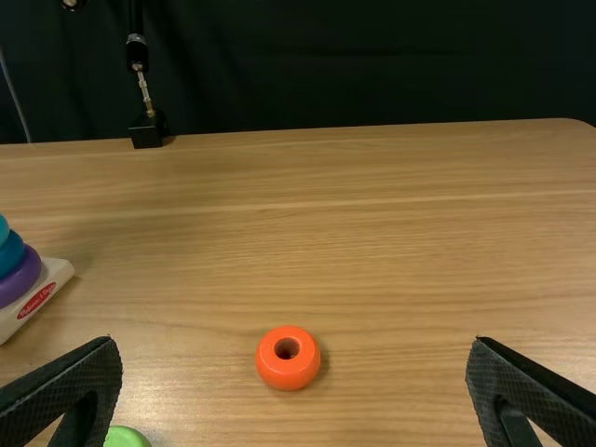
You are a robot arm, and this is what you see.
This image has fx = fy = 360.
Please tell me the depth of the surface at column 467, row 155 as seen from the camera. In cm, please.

about 49.8 cm

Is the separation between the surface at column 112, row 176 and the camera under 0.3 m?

nope

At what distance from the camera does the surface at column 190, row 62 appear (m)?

about 0.658 m

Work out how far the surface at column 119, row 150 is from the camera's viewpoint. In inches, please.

about 22.5 in

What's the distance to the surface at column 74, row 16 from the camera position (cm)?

about 60.6 cm

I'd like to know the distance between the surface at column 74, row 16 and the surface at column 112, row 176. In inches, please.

about 12.9 in

